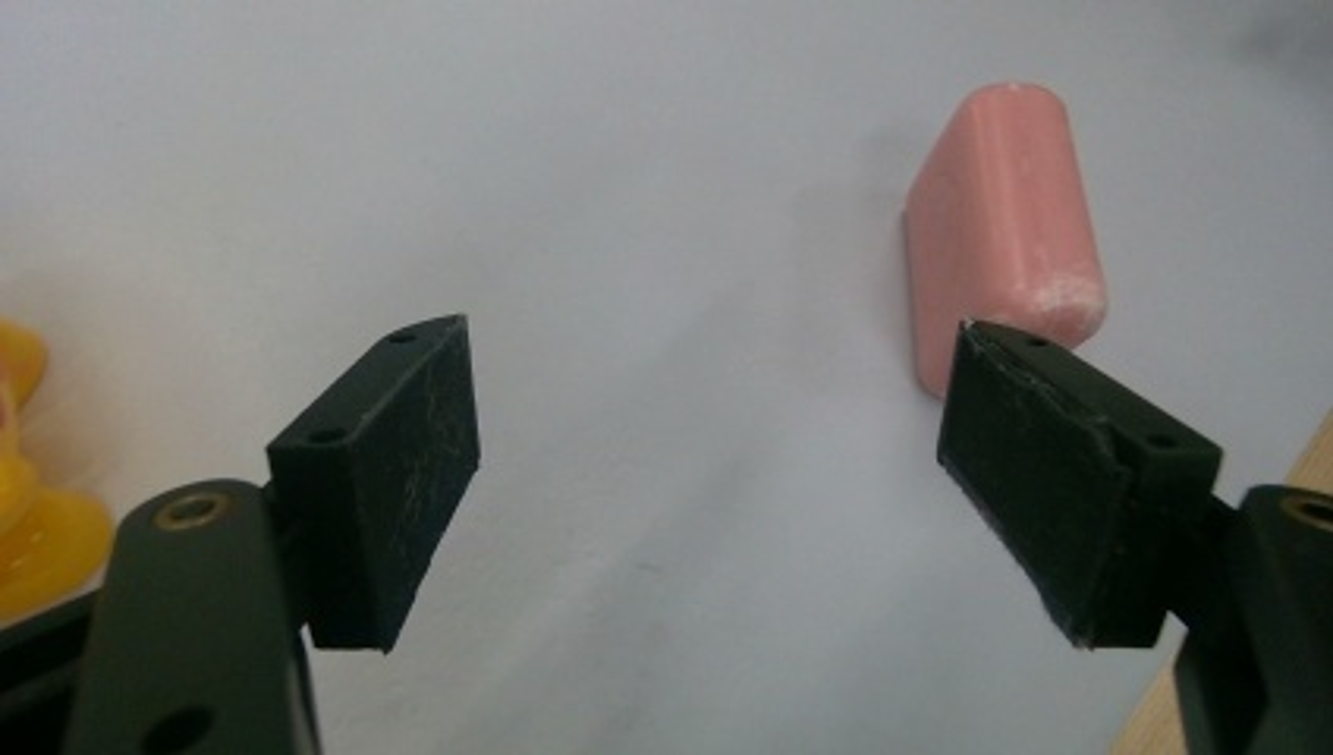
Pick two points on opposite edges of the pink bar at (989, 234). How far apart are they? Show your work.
Actual size: about 5.2 cm
Endpoints: (911, 252), (1086, 213)
Apparent size = sqrt((1086 - 911)^2 + (252 - 213)^2) = 179 px
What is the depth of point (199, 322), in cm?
20.4
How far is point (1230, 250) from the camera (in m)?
0.23
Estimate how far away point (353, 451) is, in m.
0.07
